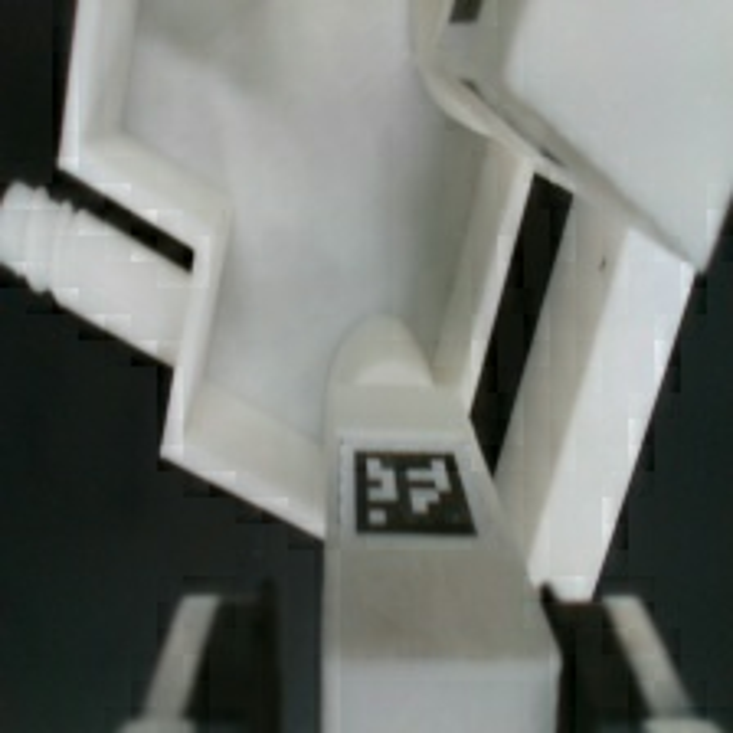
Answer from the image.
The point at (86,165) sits 0.119 m from the camera.
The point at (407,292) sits 0.155 m from the camera.
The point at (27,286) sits 0.145 m from the camera.
